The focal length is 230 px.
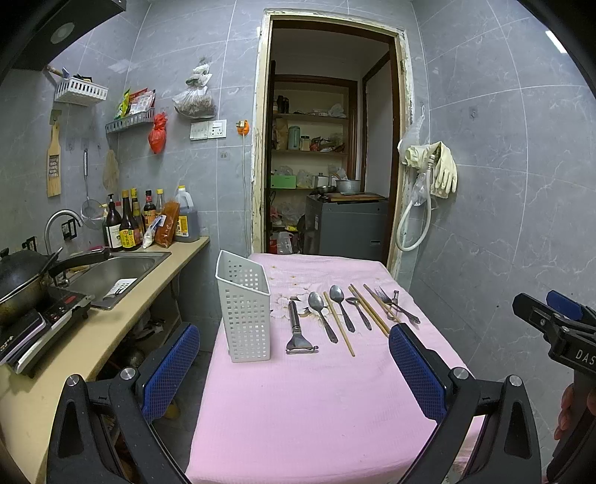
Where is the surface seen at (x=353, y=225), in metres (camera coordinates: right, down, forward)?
(0.380, -0.222, 1.435)

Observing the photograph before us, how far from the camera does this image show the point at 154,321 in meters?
0.921

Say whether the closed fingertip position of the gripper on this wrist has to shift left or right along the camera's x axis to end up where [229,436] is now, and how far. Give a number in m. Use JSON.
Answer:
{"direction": "left", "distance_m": 0.085}

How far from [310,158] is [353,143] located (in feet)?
1.522

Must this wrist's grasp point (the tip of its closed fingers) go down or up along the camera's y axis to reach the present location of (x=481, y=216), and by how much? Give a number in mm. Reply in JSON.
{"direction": "up", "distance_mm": 194}

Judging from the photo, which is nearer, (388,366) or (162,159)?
(388,366)

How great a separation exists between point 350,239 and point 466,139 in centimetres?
95.9

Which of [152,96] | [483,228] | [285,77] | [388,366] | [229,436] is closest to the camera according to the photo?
[229,436]

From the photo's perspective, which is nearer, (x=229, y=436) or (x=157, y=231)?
(x=229, y=436)

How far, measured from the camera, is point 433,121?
82.4 cm

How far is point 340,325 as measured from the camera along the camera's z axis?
1.547 ft

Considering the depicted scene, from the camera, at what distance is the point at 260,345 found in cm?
35.8

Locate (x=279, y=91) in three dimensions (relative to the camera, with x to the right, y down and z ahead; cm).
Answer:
(-15.1, -172.6, 189.0)

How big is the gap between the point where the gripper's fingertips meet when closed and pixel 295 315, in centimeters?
37.5

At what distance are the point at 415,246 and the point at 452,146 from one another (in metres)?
0.516

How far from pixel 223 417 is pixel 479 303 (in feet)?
2.856

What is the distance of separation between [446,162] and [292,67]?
1904 mm

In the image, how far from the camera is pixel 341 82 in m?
1.761

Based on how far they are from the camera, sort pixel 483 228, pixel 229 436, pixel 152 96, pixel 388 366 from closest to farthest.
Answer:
pixel 229 436 < pixel 388 366 < pixel 483 228 < pixel 152 96

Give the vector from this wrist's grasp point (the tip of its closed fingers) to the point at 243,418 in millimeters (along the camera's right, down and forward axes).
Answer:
(-71, 185, 126)

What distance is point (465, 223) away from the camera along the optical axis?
0.723 meters

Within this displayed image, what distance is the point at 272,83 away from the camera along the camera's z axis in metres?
1.471

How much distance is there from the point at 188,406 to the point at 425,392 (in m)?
1.194

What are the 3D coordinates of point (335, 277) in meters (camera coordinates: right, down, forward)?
(0.125, 0.054, 0.690)

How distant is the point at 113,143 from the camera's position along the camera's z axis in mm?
776

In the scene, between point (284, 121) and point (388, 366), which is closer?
point (388, 366)

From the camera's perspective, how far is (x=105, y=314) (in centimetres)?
41.2
